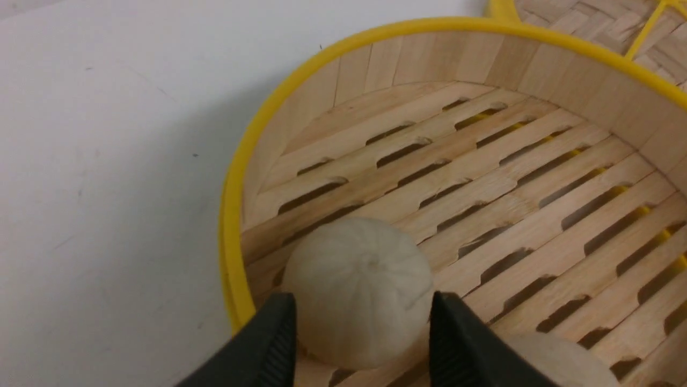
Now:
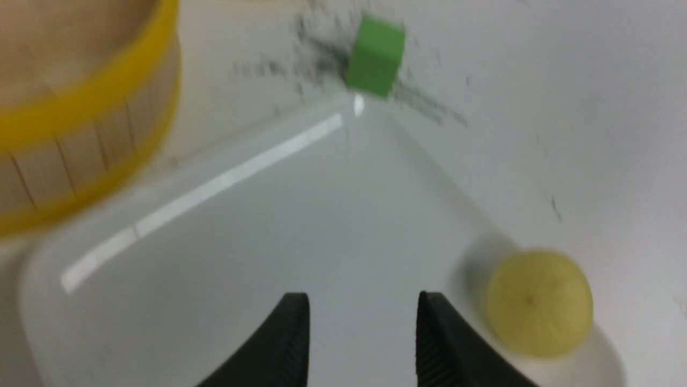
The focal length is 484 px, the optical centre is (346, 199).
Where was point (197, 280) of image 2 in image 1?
out of view
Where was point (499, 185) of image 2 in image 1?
out of view
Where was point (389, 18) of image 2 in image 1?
out of view
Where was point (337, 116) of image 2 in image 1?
out of view
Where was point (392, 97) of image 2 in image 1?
out of view
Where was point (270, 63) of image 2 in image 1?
out of view
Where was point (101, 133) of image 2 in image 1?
out of view
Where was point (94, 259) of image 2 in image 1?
out of view
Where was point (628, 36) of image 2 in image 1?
out of view
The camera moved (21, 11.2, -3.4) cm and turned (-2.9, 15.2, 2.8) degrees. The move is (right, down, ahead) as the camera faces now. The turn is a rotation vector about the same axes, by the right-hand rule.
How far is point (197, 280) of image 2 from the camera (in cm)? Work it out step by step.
Same point in image 1: out of view, so can't triangulate
Depth by eye ≈ 23.9 cm
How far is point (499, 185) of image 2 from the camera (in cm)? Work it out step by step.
Same point in image 1: out of view, so can't triangulate
Depth by eye ≈ 33.5 cm
